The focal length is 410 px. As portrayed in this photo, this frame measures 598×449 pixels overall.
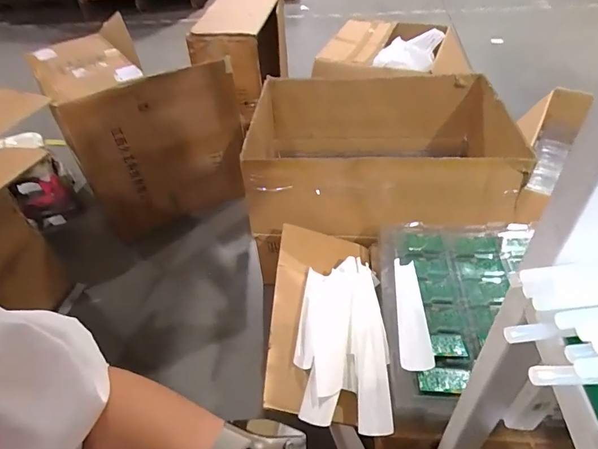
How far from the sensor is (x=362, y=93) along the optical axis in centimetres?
131.9

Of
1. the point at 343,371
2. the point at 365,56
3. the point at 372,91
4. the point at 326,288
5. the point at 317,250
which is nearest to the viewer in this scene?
the point at 343,371

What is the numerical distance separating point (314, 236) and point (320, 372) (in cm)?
40.3

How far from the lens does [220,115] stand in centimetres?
142.3

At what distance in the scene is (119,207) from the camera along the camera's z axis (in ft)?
4.665

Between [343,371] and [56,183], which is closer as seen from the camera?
[343,371]

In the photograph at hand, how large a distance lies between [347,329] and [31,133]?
1489 millimetres

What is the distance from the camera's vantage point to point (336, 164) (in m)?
1.015

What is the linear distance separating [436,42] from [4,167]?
1848 millimetres

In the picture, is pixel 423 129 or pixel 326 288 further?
pixel 423 129

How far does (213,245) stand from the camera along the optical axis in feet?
4.944

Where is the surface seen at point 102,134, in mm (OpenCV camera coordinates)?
(-600, -275, 1244)

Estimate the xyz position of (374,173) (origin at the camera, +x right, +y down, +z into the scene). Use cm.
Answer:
(19.3, -13.1, 104.1)

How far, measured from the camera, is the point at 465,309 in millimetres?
846

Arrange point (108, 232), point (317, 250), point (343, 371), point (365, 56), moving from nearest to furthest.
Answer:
point (343, 371)
point (317, 250)
point (108, 232)
point (365, 56)

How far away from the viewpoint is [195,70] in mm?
1235

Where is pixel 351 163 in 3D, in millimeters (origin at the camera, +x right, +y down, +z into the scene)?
(130, -153, 1017)

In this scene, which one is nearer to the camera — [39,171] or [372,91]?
[372,91]

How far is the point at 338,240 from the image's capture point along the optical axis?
3.617 ft

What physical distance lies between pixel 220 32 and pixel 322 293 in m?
1.094

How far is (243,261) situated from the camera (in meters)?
1.514

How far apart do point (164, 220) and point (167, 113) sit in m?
0.412

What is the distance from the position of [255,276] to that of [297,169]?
63.5cm
